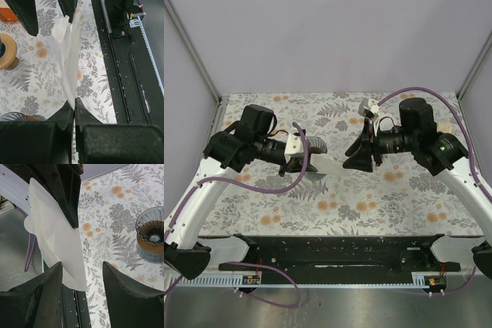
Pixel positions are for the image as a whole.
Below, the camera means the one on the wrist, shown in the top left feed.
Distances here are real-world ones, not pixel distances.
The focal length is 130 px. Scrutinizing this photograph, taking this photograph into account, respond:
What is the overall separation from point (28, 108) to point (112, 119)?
0.294m

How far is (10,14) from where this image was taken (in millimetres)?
539

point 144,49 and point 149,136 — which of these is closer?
point 149,136

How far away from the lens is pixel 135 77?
1.537ft

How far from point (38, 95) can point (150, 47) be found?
1.474 ft

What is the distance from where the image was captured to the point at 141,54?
1.599ft

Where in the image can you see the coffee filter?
[68, 58]

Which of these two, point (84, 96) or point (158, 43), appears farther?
point (158, 43)

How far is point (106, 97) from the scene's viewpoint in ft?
1.502

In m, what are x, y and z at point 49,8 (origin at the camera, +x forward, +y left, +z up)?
(0.595, 0.146, 0.333)

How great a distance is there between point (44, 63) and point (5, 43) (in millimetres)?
160

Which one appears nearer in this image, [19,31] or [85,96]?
[85,96]

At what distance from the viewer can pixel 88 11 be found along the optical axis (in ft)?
1.869

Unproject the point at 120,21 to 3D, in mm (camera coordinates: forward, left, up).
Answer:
(523, -149, 234)

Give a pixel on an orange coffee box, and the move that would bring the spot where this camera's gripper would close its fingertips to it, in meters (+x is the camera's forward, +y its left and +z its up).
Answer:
(0, 5), offset (0.349, 0.306, 0.316)

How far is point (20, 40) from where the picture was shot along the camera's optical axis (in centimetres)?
55.9

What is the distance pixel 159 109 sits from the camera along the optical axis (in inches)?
16.88

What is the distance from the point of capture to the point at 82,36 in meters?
0.536

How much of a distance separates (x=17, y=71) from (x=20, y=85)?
0.196 ft
